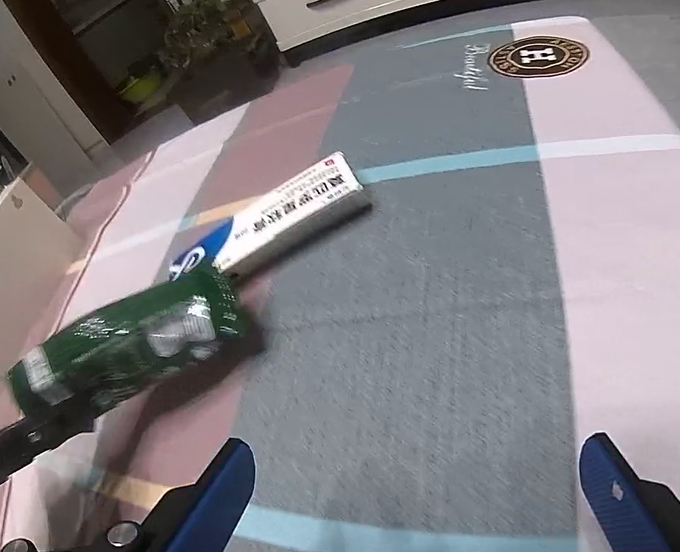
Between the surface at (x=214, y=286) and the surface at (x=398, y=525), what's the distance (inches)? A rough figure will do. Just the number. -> 6
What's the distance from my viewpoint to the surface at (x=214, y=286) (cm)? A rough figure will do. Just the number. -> 22
